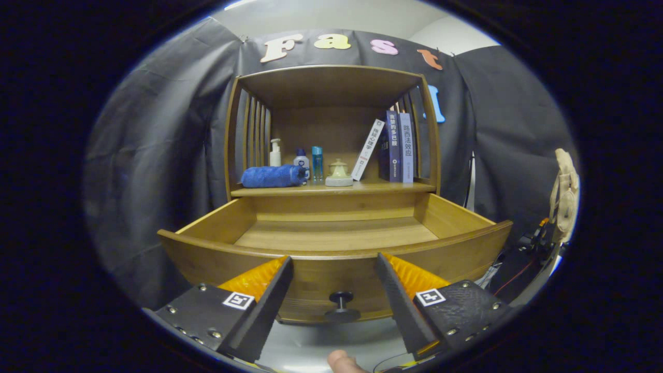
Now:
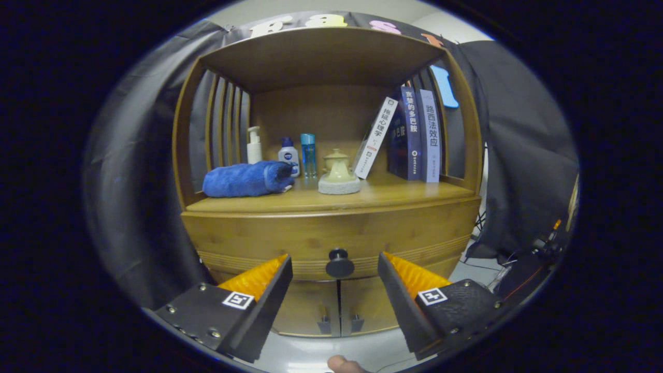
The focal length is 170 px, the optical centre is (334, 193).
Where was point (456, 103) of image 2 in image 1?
[442, 119]
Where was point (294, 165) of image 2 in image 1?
[306, 169]
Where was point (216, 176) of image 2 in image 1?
[254, 172]
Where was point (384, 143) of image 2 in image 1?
[373, 154]
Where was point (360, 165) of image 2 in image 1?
[355, 170]
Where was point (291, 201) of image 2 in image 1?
[308, 189]
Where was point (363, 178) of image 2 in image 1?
[357, 180]
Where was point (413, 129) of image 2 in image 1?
[394, 144]
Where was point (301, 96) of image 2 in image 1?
[312, 115]
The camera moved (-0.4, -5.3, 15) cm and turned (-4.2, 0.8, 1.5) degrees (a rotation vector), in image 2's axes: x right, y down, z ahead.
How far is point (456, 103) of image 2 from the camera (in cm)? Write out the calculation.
Match in image 1: (442, 119)
Lens distortion: too large to triangulate
Estimated depth ≈ 56.2 cm
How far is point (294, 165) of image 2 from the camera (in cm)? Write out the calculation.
Match in image 1: (306, 169)
Lens distortion: small
With the camera's turn undone = (306, 169) rotated by (4.2, -0.8, -1.5) degrees = (302, 157)
Parallax in x = 302 − 294 = 8 px, too small to triangulate
Estimated depth ≈ 48.0 cm
